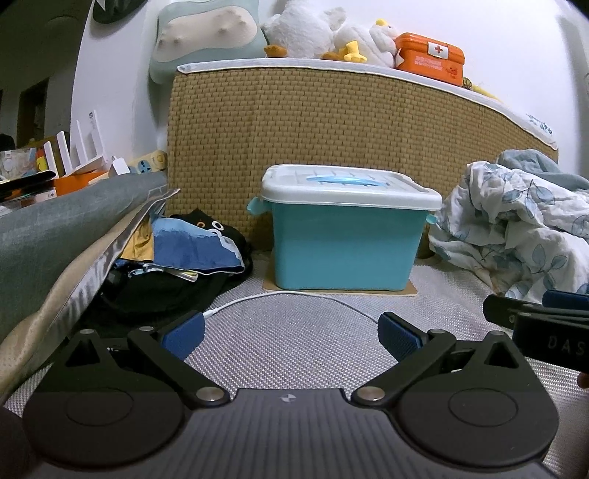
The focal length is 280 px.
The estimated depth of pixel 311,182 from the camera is 37.6 cm.
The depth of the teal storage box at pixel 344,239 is 38.5 cm.
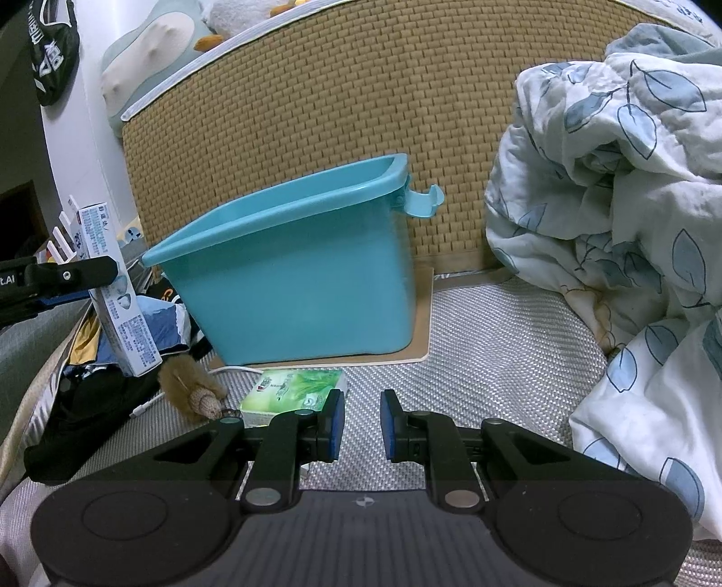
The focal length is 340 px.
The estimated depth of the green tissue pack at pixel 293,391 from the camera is 25.3 cm.
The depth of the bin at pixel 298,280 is 27.2 cm.
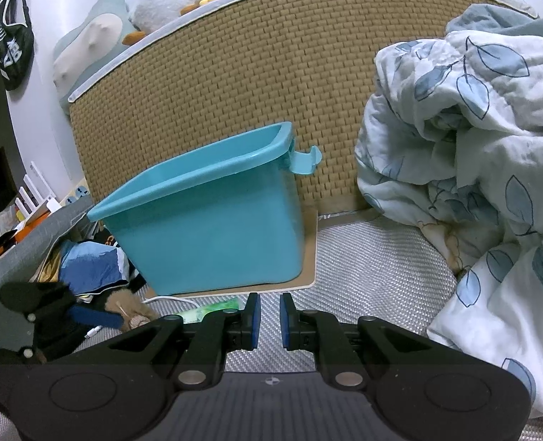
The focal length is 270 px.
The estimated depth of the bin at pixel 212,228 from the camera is 27.1 cm.
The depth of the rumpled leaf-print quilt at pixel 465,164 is 16.9 cm.
